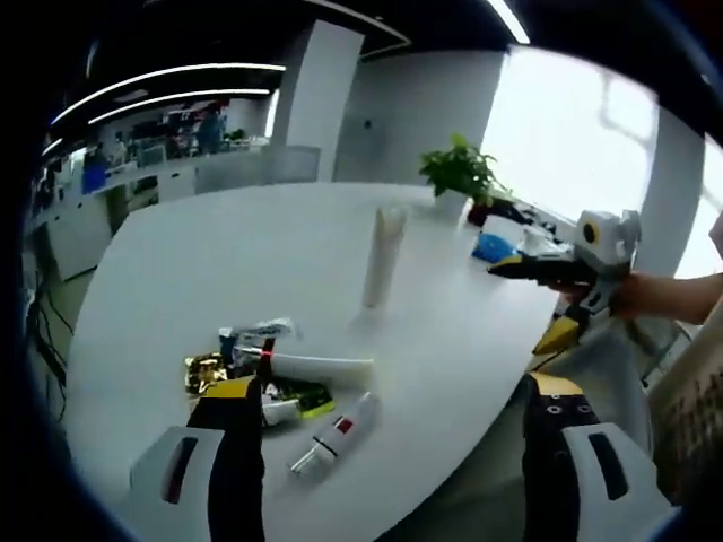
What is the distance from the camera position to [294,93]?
1.835 metres

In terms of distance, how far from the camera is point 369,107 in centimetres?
270.0

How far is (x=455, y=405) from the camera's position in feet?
0.861

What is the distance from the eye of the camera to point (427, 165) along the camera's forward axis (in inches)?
38.73

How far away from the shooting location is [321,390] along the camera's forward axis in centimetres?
24.7

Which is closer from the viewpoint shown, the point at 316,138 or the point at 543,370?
the point at 543,370

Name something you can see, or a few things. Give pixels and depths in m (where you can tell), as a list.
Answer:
- crinkled gold foil packet (206,370): 0.216 m
- red band (343,426)
- longer white tube (322,365): 0.240 m
- green-and-yellow sachet (303,398): 0.232 m

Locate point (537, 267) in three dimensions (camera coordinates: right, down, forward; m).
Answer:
(0.191, -0.014, 0.258)

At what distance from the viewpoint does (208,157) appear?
2.677ft

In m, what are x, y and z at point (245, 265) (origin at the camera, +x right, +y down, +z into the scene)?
(-0.278, -0.024, 0.418)

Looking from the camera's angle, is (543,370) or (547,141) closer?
(543,370)

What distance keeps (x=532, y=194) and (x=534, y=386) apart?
242.4 cm

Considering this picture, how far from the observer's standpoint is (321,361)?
0.243 meters

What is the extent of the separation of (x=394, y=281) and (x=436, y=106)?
2.681 metres

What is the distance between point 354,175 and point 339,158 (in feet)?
1.313

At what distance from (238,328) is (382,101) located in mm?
3330

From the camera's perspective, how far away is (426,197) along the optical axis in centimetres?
131.9

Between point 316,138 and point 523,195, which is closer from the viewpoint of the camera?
point 523,195
